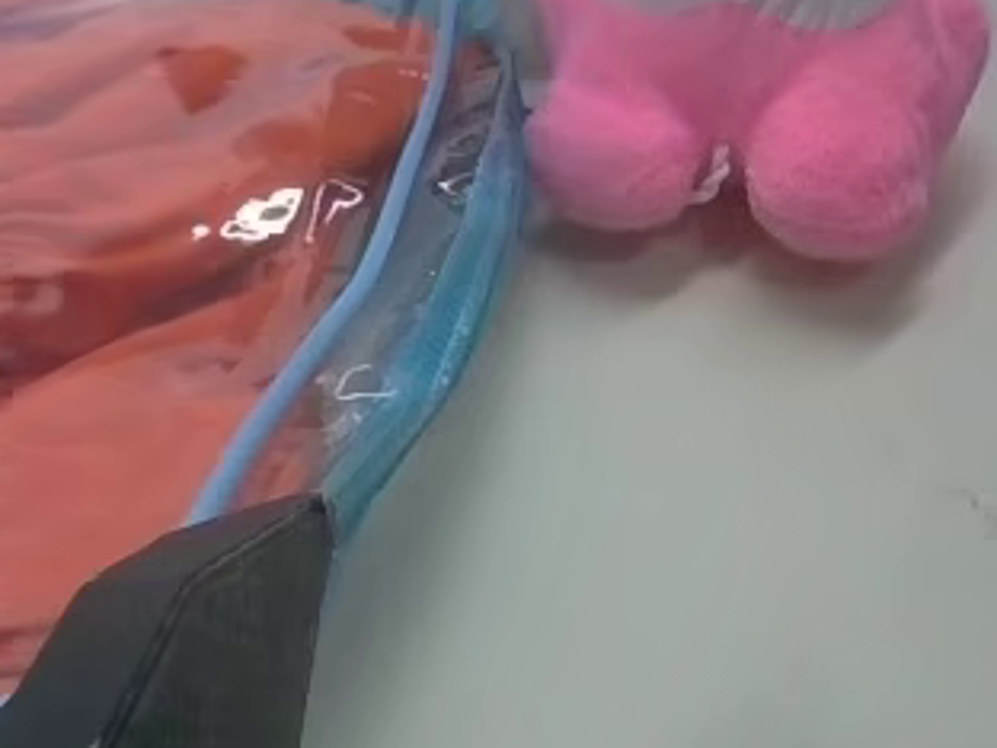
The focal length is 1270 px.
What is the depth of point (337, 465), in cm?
16.8
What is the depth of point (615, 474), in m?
0.206
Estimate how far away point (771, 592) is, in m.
0.191
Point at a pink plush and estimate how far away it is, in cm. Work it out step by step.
Location: (765, 23)
Opposite edges: (543, 23), (977, 80)
Span in pixels = √((977 − 543)² + (80 − 23)²) = 438 px
Actual span ≈ 8.9 cm
Distance from the camera = focal length × actual span ÷ span in pixels = 1270 × 8.9 ÷ 438 = 25.8 cm
